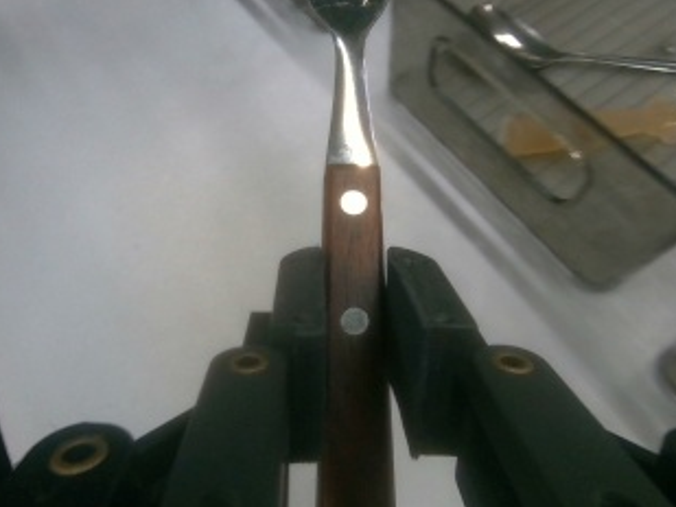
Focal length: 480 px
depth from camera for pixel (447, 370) Roughly 7.1 centimeters.
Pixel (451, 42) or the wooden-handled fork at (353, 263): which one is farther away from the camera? Pixel (451, 42).
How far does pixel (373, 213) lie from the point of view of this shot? Roughly 9.1 centimeters.
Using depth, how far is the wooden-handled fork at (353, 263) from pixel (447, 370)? Roughly 2.7 centimeters.
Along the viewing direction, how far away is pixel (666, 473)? Roughly 5.8 centimeters.
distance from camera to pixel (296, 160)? Roughly 24.6 centimeters.
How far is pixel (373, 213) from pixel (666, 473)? Roughly 5.7 centimeters.
